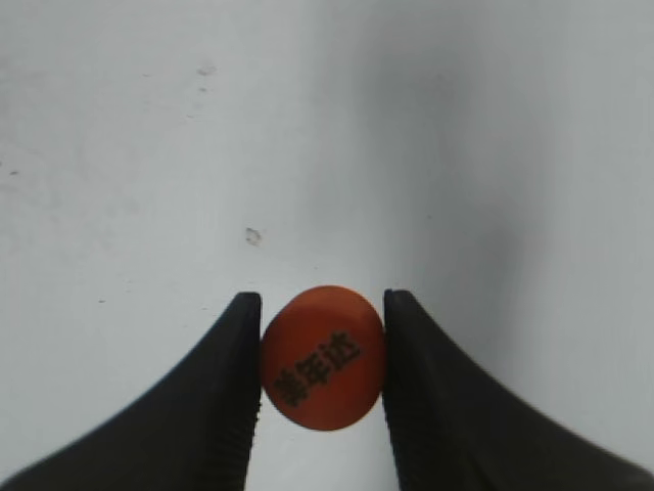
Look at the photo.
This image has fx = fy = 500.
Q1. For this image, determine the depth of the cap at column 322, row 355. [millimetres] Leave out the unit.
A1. 105

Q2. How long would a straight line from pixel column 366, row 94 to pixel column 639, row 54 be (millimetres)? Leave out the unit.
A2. 124

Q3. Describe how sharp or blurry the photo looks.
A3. The photo looks somewhat soft and blurry overall.

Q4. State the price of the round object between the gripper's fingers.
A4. Can't tell from the photo.

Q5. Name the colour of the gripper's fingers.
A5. The gripper's fingers are black.

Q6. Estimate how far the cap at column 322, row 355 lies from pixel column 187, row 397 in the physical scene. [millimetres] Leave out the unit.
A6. 35

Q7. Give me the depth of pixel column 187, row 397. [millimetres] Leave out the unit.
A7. 77

